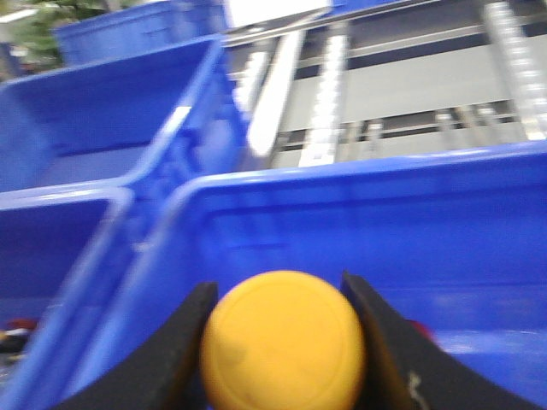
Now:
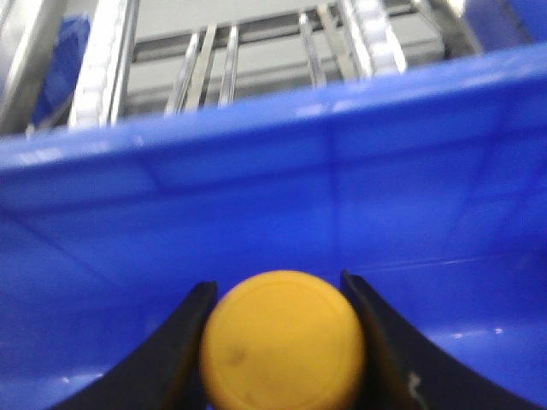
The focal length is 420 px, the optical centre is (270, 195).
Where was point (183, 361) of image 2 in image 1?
on the gripper
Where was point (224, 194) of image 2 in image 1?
[470, 201]
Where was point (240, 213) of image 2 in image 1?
[474, 217]
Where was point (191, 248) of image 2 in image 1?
[430, 243]
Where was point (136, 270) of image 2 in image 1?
[385, 258]
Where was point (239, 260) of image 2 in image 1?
[457, 258]
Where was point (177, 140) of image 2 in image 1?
[458, 164]
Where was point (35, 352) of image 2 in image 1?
hidden
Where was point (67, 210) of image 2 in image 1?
[375, 204]
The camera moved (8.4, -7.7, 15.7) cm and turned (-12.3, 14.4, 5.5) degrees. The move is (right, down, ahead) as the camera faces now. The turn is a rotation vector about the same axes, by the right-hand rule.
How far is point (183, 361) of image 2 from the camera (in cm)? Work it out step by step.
In image 1: it moves with the camera, so can't triangulate
Estimated depth ≈ 7.8 cm
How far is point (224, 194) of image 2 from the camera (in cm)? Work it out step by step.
In image 1: (470, 201)
Lens distortion: small
Without the rotation = (470, 201) rotated by (12.3, -14.4, -5.5) degrees = (351, 99)
Disparity in x = 351 - 224 = 127 px
Pixels from centre = 351 - 270 = 81 px
Depth = (focal length · move right - pixels from centre · move ahead) / disparity = (420 · 8.4 - 81 · 15.7) / 127 = (3528 - 1271.7) / 127 = 2256.3 / 127 = 17.8 cm
